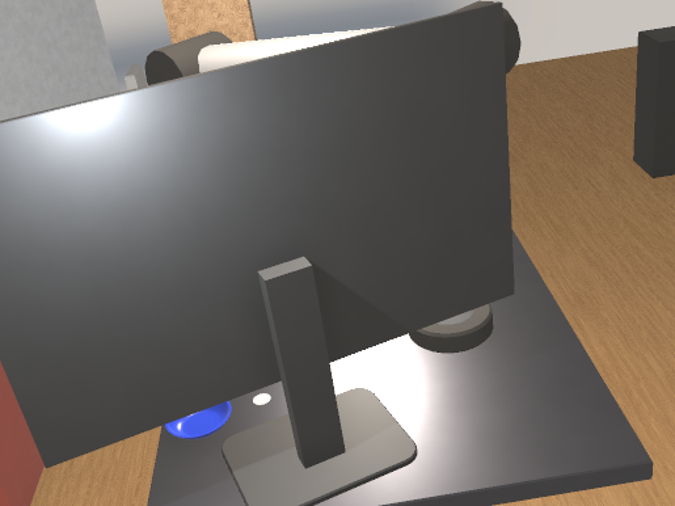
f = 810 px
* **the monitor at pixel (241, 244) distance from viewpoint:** 0.873 metres
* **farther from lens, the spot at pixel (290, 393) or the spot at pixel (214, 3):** the spot at pixel (214, 3)
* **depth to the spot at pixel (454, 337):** 1.163 metres
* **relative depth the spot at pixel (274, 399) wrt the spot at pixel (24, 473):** -1.265 metres
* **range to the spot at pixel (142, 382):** 0.889 metres
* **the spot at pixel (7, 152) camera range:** 0.745 metres
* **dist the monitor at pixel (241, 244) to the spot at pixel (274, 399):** 0.347 metres
